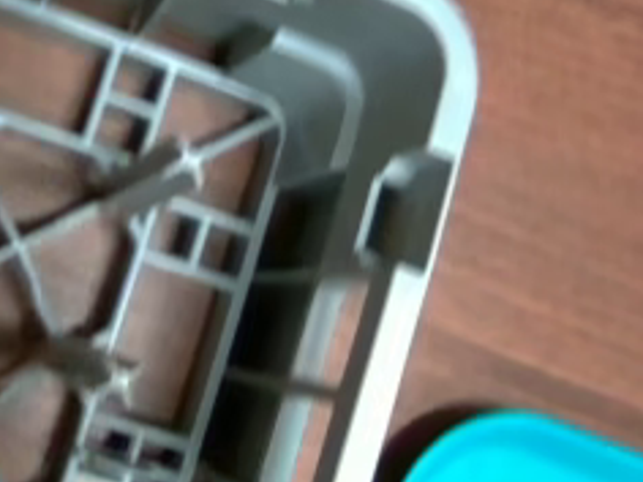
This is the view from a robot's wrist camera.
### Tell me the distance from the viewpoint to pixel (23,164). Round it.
27cm.

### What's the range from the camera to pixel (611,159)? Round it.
37cm.

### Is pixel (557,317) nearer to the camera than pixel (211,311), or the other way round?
Pixel (211,311).

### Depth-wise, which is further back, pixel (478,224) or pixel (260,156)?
Pixel (478,224).

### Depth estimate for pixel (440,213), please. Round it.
22cm.

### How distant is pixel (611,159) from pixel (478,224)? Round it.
6cm.

